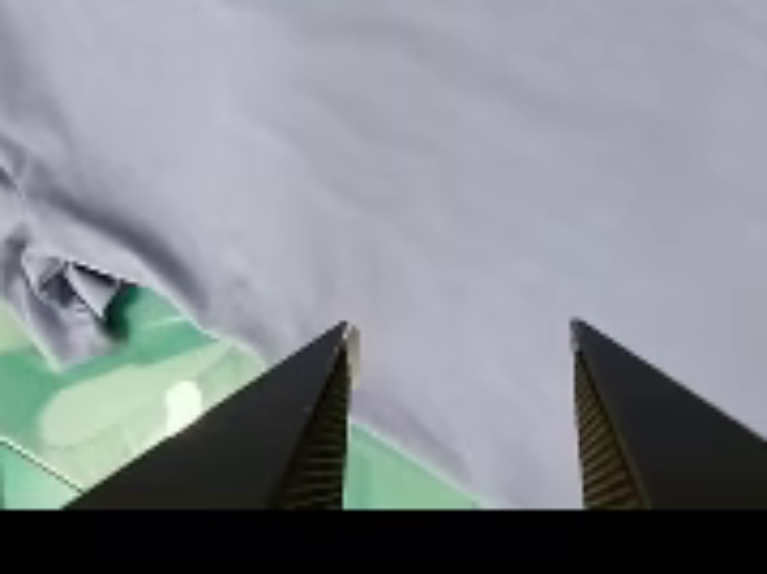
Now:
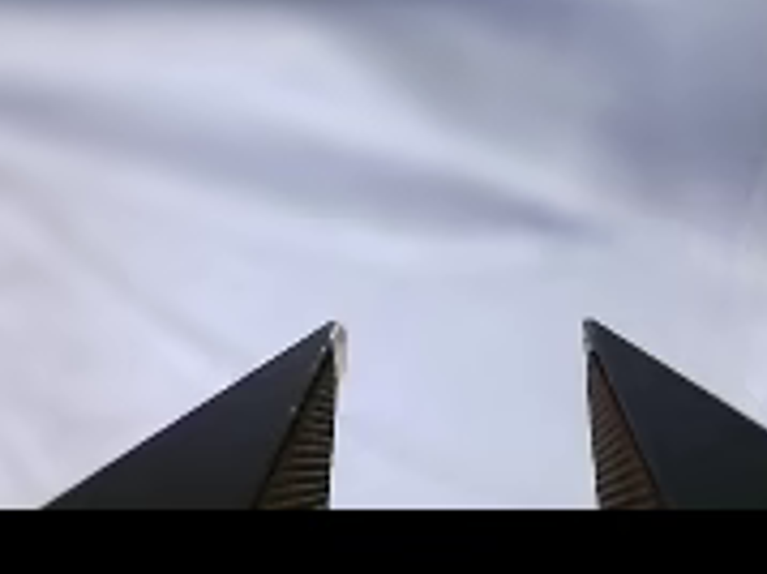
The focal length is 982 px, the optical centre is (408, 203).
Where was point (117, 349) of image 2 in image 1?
[396, 183]
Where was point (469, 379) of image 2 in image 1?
[747, 204]
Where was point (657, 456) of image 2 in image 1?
on the gripper
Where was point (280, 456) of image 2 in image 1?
on the gripper
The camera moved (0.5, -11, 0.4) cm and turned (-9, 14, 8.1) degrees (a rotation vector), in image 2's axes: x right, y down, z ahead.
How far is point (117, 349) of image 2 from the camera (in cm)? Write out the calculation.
Same point in image 1: (396, 183)
Lens distortion: small
Corrected for the turn = (396, 183) rotated by (9, -14, -8.1) degrees = (134, 43)
Parallax in y = 43 − 349 = -306 px
Pixels from centre = 43 − 203 = -160 px
Depth = (focal length × move down − pixels from centre × move ahead) / parallax = (982 × (-11) − (-160) × 0.4) / (-306) = (-10802 − (-64)) / (-306) = -10738 / (-306) = 35.1 cm
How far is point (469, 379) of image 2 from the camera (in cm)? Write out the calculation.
Same point in image 1: (747, 204)
Lens distortion: small
Corrected for the turn = (747, 204) rotated by (9, -14, -8.1) degrees = (484, 22)
Parallax in y = 22 − 379 = -357 px
Pixels from centre = 22 − 203 = -181 px
Depth = (focal length × move down − pixels from centre × move ahead) / parallax = (982 × (-11) − (-181) × 0.4) / (-357) = (-10802 − (-72.4)) / (-357) = -10729.6 / (-357) = 30.1 cm
